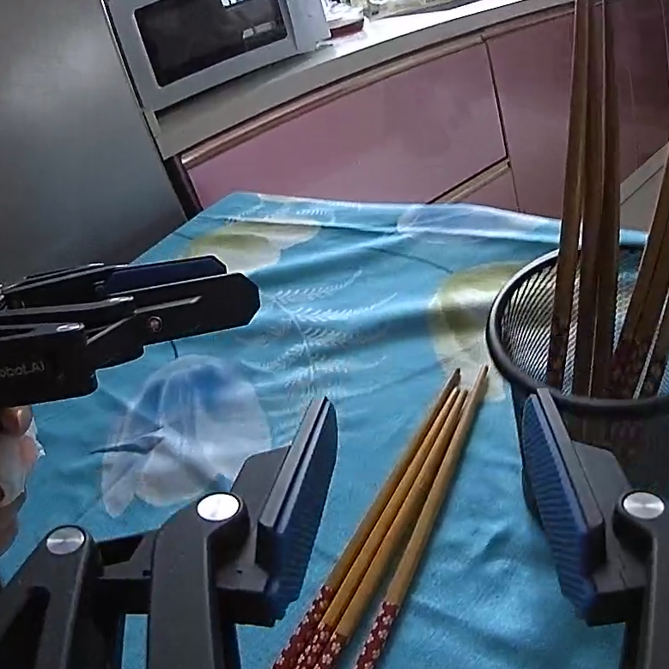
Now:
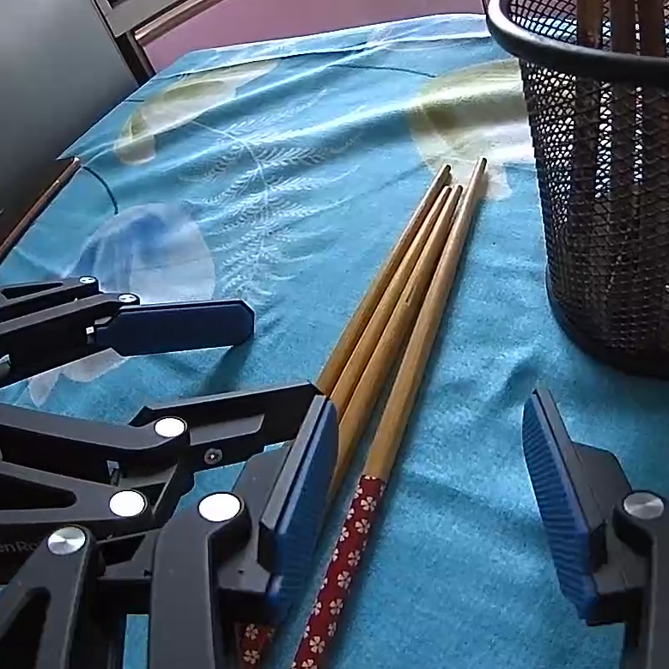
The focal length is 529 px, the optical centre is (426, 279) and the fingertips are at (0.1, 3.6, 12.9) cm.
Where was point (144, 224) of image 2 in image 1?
[204, 376]
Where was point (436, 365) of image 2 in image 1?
[438, 529]
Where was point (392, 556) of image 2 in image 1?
[401, 653]
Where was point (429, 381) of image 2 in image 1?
[433, 540]
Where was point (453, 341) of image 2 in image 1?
[451, 513]
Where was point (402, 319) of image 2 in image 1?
[417, 494]
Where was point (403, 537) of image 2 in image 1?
[408, 641]
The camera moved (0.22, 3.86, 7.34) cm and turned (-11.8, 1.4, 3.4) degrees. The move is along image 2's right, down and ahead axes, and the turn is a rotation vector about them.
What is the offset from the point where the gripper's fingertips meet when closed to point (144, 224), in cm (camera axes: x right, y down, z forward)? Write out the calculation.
Same point in image 1: (204, 376)
Lens distortion: too large to triangulate
Depth: about 28.2 cm
Right of the camera: about -16.8 cm
Down from the camera: about -3.3 cm
From the fingertips = (right, down, depth) - fingertips = (-16.8, -3.3, 28.2) - (0.1, 3.6, 12.9) = (-16.9, -6.9, 15.3) cm
Is that point where the fingertips would close? no
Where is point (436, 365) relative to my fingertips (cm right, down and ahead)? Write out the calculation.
Same point in image 1: (438, 529)
Lens distortion: too large to triangulate
Depth: about 16.8 cm
Right of the camera = (x - centre x) * depth / focal length = (436 - 426) * 16.8 / 529 = 0.3 cm
Down from the camera = (y - centre y) * depth / focal length = (365 - 279) * 16.8 / 529 = 2.7 cm
From the fingertips = (right, down, depth) - fingertips = (0.3, 2.7, 16.8) - (0.1, 3.6, 12.9) = (0.2, -0.9, 3.9) cm
Is that point where the fingertips would close? no
